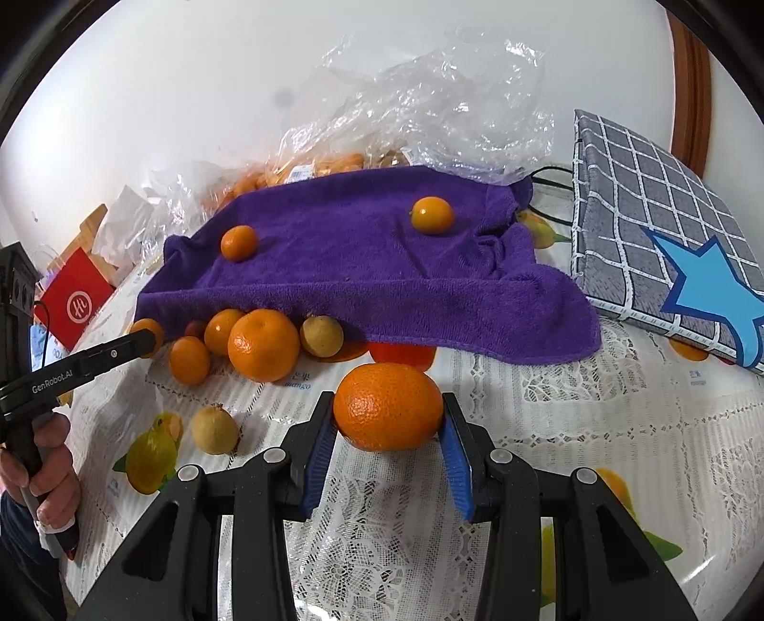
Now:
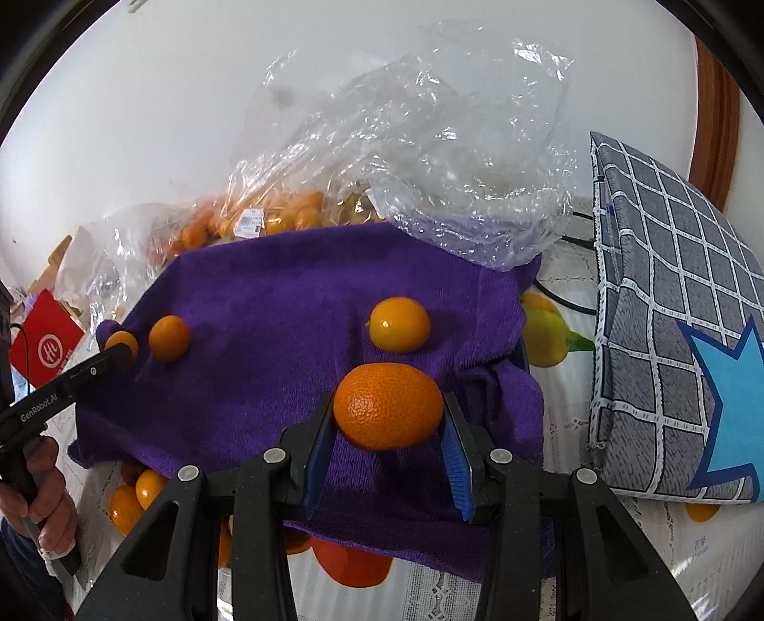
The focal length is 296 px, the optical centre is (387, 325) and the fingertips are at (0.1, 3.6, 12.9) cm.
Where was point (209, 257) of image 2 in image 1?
[269, 194]
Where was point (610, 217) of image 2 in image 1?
[585, 164]
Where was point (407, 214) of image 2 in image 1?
[434, 158]
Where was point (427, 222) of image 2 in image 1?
[448, 161]
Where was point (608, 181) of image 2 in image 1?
[584, 140]
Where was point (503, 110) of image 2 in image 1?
[500, 88]
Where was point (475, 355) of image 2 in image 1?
[485, 223]
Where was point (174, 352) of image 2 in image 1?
[244, 251]
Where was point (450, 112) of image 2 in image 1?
[463, 91]
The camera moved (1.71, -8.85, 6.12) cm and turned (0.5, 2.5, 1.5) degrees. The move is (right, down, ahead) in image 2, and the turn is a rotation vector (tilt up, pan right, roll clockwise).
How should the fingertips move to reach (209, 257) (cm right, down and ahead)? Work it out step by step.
Same point in image 1: (269, 194)
Lens distortion: too large to triangulate
Depth by eye ≈ 26.0 cm
Right of the camera ≈ -18.5 cm
Down from the camera ≈ -7.0 cm
From the fingertips = (right, down, depth) - fingertips = (-18.5, -7.0, 26.0) - (0.1, 3.6, 12.9) = (-18.6, -10.6, 13.1) cm
Between the fingers? no
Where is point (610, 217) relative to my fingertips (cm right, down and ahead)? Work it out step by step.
Same point in image 1: (585, 164)
Lens distortion: too large to triangulate
Depth by eye ≈ 17.5 cm
Right of the camera ≈ 17.9 cm
Down from the camera ≈ -8.6 cm
From the fingertips = (right, down, depth) - fingertips = (17.9, -8.6, 17.5) - (0.1, 3.6, 12.9) = (17.8, -12.2, 4.6) cm
Between the fingers? no
